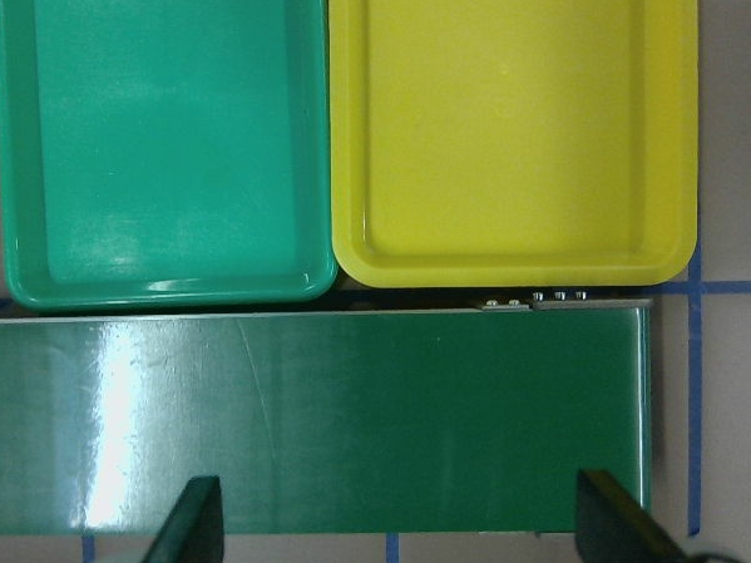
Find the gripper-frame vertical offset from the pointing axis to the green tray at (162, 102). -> Up by 16.1cm.
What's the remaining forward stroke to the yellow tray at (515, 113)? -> About 30.7cm.
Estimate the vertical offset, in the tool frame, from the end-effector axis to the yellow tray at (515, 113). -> Up by 15.1cm.
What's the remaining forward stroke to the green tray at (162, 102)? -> About 31.5cm.
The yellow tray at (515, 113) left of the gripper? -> No.
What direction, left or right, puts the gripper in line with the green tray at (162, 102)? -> Left.
